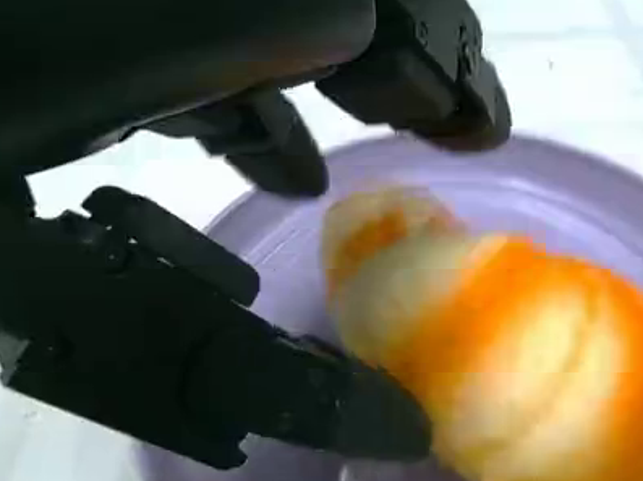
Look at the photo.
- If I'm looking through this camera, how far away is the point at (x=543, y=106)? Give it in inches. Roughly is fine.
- In this image, the depth of the point at (x=543, y=106) is roughly 12 in.
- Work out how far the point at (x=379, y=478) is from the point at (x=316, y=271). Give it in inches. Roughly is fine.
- The point at (x=379, y=478) and the point at (x=316, y=271) sit about 3 in from each other.
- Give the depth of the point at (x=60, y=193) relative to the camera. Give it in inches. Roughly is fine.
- Along the camera's viewing axis, the point at (x=60, y=193) is 12 in out.
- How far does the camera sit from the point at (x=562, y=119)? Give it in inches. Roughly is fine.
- In this image, the depth of the point at (x=562, y=119) is roughly 12 in.
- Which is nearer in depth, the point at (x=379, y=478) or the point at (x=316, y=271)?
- Between the point at (x=379, y=478) and the point at (x=316, y=271), the one that comes first in depth is the point at (x=379, y=478).
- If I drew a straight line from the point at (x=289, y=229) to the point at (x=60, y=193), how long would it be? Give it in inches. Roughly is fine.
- The actual distance between the point at (x=289, y=229) and the point at (x=60, y=193) is close to 5 in.
